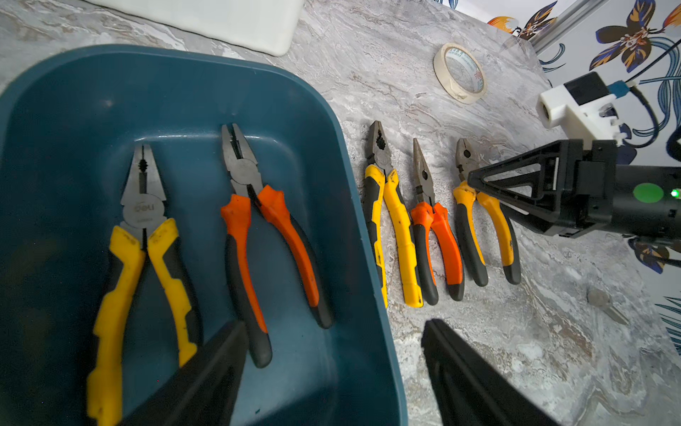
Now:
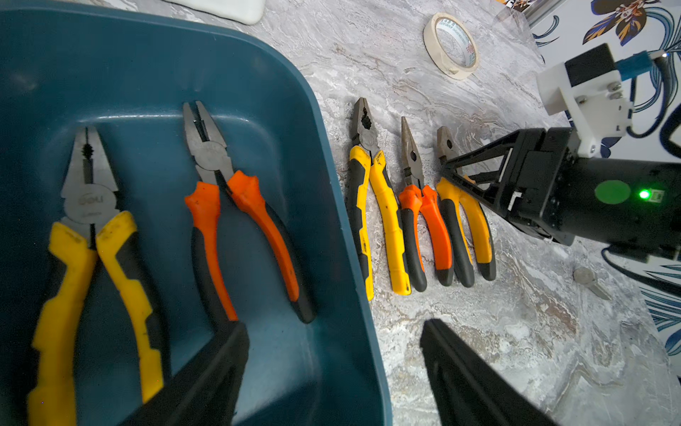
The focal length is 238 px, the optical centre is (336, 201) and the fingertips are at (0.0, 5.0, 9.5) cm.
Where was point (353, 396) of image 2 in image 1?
[370, 399]
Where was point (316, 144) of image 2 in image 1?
[338, 161]
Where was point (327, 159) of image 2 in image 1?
[348, 174]
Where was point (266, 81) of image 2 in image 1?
[292, 106]
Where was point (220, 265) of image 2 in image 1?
[250, 270]
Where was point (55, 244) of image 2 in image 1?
[115, 245]
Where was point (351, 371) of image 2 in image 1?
[369, 375]
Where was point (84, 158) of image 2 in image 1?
[140, 171]
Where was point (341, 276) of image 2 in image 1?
[359, 282]
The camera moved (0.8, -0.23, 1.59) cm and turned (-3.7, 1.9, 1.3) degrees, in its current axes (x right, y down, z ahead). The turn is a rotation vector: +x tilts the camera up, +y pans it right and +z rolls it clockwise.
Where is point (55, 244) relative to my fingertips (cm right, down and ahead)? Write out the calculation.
In image 1: (115, 245)
Lens distortion: small
Corrected for the turn = (115, 245) rotated by (3.7, -1.9, -1.3) degrees = (103, 236)
Parallax in x = 103 - 55 = 48 px
Pixels from centre = 103 - 336 = -233 px
Depth = (focal length * move right - pixels from centre * move ahead) / parallax = (238 * 0.8 - (-233) * 1.59) / 48 = (190.4 - (-370.47)) / 48 = 560.87 / 48 = 11.7 cm
Right of the camera = (x - centre x) * depth / focal length = (55 - 336) * 11.7 / 238 = -13.8 cm
Down from the camera = (y - centre y) * depth / focal length = (244 - 201) * 11.7 / 238 = 2.1 cm
From the fingertips = (right, down, depth) - fingertips = (-13.8, 2.1, 11.7) - (0.0, 5.0, 9.5) = (-13.8, -2.9, 2.2) cm
Between the fingers? no
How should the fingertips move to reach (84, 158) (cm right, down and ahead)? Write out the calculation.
In image 1: (140, 171)
Lens distortion: small
Corrected for the turn = (140, 171) rotated by (3.7, -1.9, -1.3) degrees = (123, 159)
Parallax in x = 123 - 84 = 39 px
Pixels from centre = 123 - 336 = -213 px
Depth = (focal length * move right - pixels from centre * move ahead) / parallax = (238 * 0.8 - (-213) * 1.59) / 39 = (190.4 - (-338.67)) / 39 = 529.07 / 39 = 13.6 cm
Right of the camera ≈ -14.5 cm
Down from the camera ≈ -2.3 cm
From the fingertips = (right, down, depth) - fingertips = (-14.5, -2.3, 13.6) - (0.0, 5.0, 9.5) = (-14.5, -7.3, 4.1) cm
Between the fingers? no
